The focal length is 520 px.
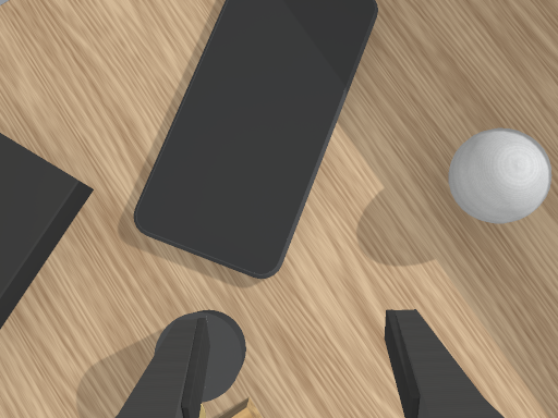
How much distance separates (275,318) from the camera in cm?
24.7

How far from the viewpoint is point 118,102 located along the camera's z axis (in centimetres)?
26.4

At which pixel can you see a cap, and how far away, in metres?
(220,352), 0.214 metres

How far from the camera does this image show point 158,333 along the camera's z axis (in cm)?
24.6

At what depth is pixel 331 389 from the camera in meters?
0.242

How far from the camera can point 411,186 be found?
0.257 m

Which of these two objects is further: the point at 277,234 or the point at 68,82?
the point at 68,82

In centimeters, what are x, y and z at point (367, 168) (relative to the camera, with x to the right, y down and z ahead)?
(4.4, -2.0, 25.9)

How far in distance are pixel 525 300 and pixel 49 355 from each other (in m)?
0.225

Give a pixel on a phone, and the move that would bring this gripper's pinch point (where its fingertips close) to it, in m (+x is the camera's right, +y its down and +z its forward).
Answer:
(254, 130), offset (-0.016, -0.065, 0.135)

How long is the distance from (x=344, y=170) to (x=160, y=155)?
0.090 metres

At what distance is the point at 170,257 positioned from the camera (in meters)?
0.251

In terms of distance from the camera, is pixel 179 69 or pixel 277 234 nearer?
pixel 277 234

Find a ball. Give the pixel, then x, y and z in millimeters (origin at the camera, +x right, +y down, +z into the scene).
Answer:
(499, 175), at (91, -14, 217)

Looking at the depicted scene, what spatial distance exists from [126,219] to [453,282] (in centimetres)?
16.0

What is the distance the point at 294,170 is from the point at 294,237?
0.033 m

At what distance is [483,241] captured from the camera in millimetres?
253

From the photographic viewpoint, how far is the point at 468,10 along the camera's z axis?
0.893 ft

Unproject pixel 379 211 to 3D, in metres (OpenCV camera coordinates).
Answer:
(0.049, 0.001, 0.255)
